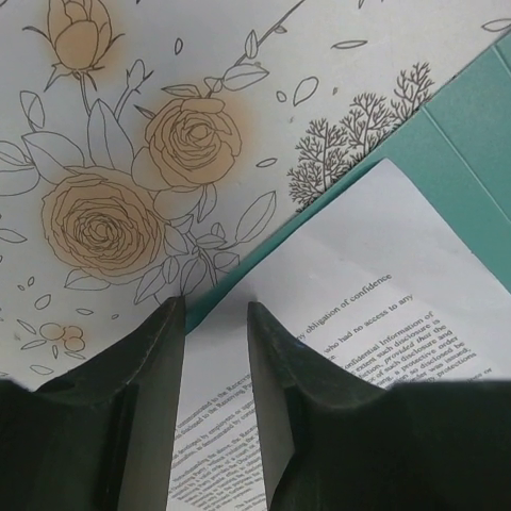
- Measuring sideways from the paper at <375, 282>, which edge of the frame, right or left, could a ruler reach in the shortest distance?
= right
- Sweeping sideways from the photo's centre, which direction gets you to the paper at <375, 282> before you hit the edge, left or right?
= right
